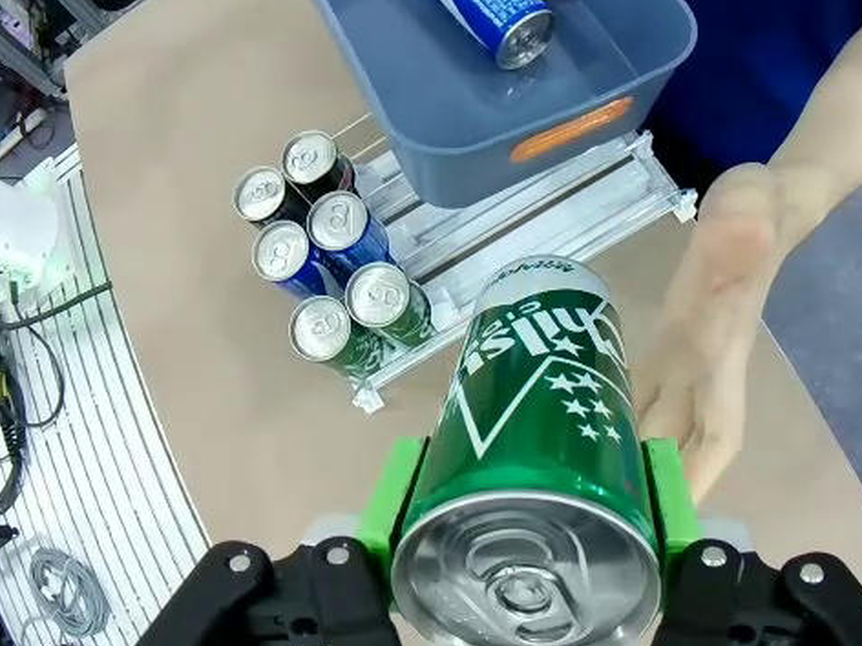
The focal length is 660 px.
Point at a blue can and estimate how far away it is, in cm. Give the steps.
Location: (342, 225)
Edge pixels: (319, 248), (376, 219)
Span in pixels = sqrt((376 - 319)**2 + (248 - 219)**2) = 64 px
Physical span ~ 5.3 cm
Depth = focal length * physical span / span in pixels = 660 * 5.3 / 64 = 54.7 cm
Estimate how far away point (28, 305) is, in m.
0.822
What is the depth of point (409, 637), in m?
0.564
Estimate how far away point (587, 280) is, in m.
0.189
